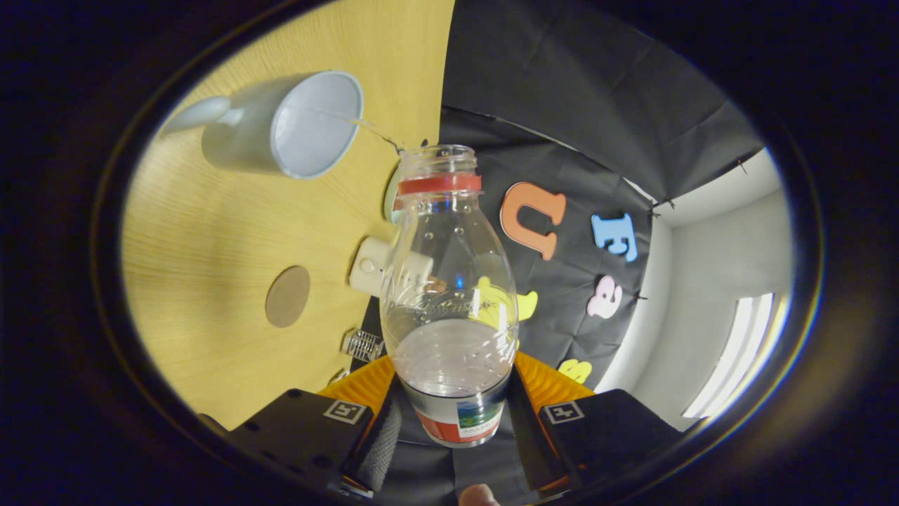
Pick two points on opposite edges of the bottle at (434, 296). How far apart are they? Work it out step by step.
Physical size ≈ 5.9 cm
Edges: (380, 299), (515, 293)
Size in the image = √((515 - 380)² + (299 - 293)²) = 135 px
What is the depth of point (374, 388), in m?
0.093
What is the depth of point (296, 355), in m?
0.299
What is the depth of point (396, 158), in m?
0.536
